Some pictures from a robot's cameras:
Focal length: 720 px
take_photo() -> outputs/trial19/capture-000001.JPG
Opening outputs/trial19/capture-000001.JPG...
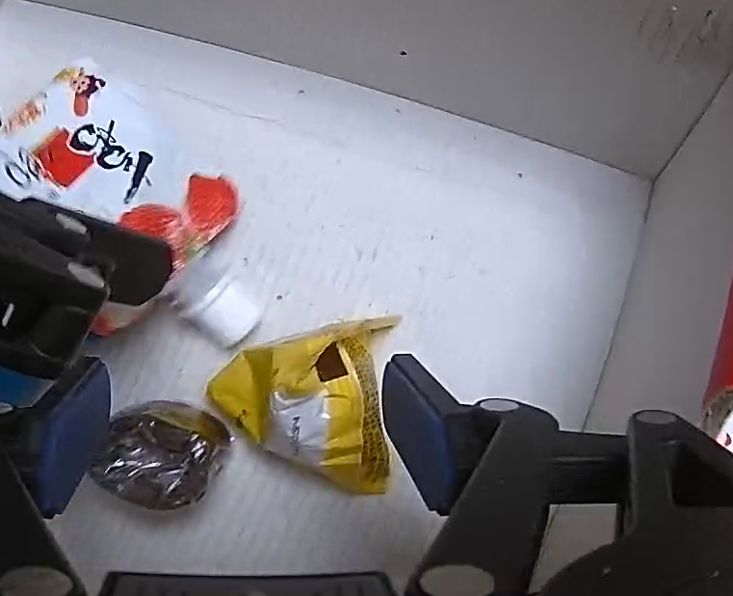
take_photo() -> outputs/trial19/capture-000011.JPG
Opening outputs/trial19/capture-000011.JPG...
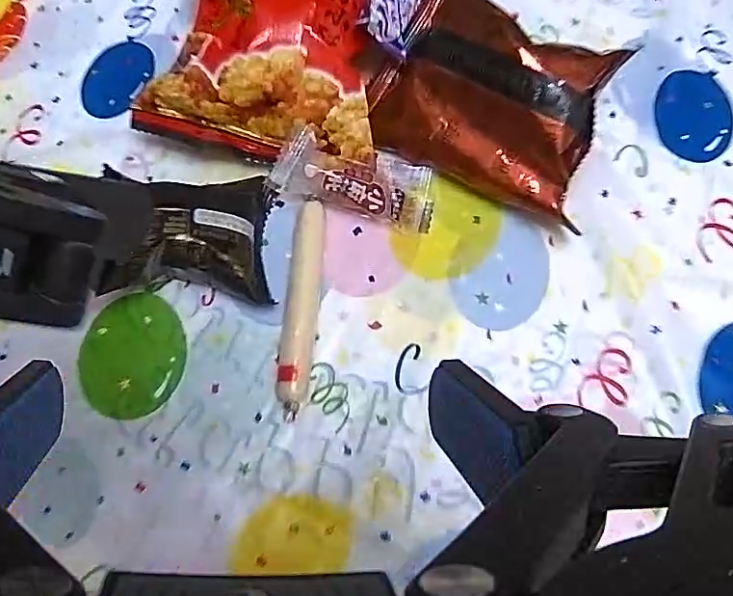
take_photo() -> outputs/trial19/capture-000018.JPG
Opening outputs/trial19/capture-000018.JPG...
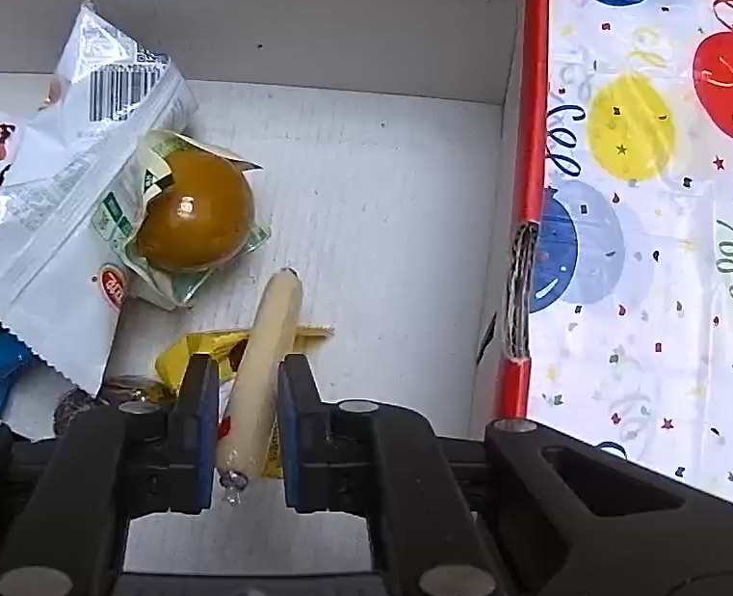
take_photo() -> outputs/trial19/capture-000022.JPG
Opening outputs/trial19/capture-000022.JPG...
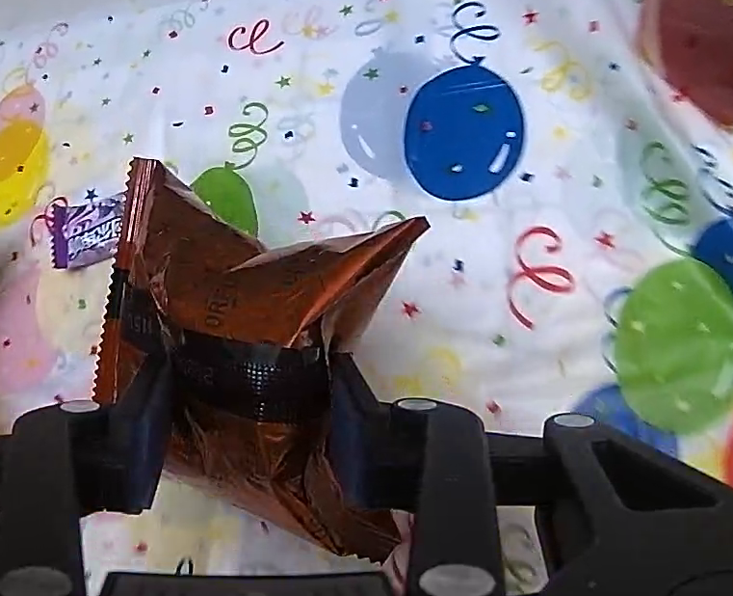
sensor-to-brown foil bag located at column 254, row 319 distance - 130 millimetres
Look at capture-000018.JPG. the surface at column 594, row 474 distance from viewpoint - 86 millimetres
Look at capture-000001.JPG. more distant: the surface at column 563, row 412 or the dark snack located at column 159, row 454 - The surface at column 563, row 412
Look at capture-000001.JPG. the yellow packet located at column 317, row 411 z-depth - 180 millimetres
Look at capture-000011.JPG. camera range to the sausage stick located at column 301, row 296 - 281 millimetres
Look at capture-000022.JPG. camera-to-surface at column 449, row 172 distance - 243 millimetres
